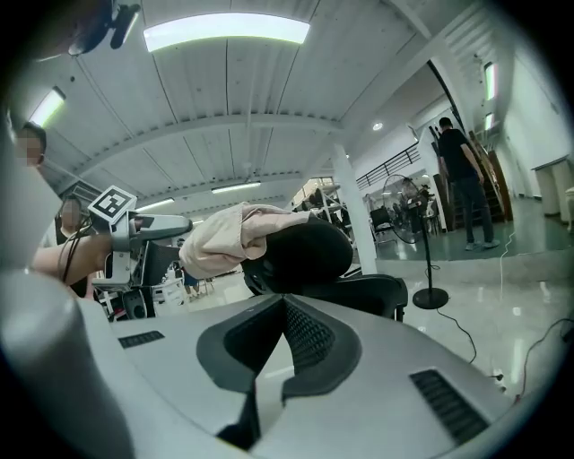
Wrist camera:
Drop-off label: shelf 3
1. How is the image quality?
The image is a wide fisheye view with dark corners and slightly soft detail.
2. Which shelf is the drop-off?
The drop-off is shelf 3.
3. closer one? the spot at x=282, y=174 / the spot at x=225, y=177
the spot at x=225, y=177
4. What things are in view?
In view are gripper jaws, a pale cloth on a black chair, a standing fan, people, a square marker and ceiling lights.
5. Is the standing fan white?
No, it's black.
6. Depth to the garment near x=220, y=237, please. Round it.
0.2 m
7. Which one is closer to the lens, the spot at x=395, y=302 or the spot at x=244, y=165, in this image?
the spot at x=395, y=302
